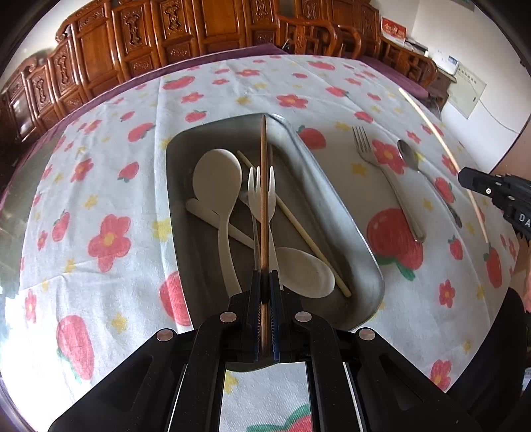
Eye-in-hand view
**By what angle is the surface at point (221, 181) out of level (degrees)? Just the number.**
29

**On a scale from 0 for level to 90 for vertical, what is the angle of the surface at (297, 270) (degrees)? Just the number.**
12

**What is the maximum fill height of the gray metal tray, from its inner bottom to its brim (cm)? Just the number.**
5.1

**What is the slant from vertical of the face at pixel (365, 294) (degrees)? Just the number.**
0

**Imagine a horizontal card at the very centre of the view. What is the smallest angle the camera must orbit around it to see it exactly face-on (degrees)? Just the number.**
30

